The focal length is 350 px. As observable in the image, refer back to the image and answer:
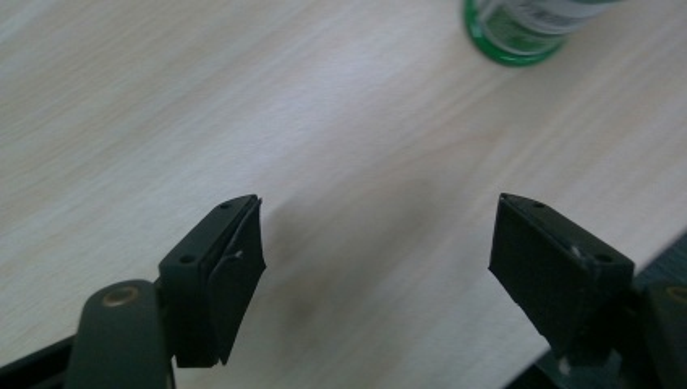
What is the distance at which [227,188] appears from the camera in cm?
12.1

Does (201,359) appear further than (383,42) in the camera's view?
No

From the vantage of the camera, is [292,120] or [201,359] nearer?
[201,359]

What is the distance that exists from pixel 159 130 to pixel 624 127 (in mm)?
168

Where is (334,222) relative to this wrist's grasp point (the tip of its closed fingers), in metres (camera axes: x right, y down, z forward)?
(-0.013, 0.002, 0.009)

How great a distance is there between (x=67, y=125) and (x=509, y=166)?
15.4 centimetres

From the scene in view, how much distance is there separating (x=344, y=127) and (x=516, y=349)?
10.1 cm

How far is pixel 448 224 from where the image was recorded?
125 mm

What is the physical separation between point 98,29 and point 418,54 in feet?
0.362

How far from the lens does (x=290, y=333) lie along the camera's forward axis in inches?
4.79

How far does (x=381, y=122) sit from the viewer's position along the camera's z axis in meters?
0.124

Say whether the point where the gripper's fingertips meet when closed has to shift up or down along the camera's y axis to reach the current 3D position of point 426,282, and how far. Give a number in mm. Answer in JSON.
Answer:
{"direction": "down", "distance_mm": 24}

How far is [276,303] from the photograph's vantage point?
0.398 feet

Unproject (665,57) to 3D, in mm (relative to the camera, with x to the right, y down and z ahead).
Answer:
(121, -52, 132)

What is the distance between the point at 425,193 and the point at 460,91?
0.039m

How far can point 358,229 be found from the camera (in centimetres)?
12.3

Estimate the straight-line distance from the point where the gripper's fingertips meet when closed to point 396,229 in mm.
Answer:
15

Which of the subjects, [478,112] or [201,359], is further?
[478,112]

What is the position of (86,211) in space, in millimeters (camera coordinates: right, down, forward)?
(-86, 6, 117)

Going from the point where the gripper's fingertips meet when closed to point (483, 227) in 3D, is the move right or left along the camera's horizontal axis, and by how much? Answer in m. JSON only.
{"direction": "right", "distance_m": 0.041}

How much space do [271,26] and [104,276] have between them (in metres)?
0.103

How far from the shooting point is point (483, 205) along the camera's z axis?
0.414 ft

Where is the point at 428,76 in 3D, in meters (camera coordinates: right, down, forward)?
(0.030, -0.042, 0.126)

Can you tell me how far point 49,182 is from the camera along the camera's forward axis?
11.7 centimetres

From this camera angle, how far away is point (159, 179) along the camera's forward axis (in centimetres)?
11.9
